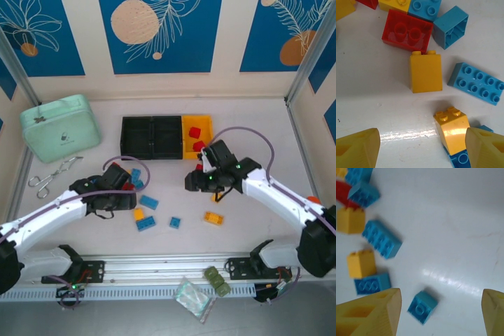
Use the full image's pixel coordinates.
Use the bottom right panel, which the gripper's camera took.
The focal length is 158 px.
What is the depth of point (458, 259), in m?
0.211
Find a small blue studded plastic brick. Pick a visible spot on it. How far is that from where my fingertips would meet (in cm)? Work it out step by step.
Where the fingertips would meet: at (441, 296), depth ≈ 9.4 cm
Small blue studded plastic brick: at (422, 306), depth ≈ 22.1 cm
Forward = object depth - fingertip depth = 22.1 - 9.4 = 12.7 cm
Right of the fingertips ≈ -2.5 cm
Down from the fingertips ≈ 6.0 cm
Distance = sqrt(forward^2 + right^2 + down^2) = sqrt(12.7^2 + (-2.5)^2 + 6.0^2) = 14.3 cm
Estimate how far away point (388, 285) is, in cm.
26.4
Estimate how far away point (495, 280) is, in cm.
19.2
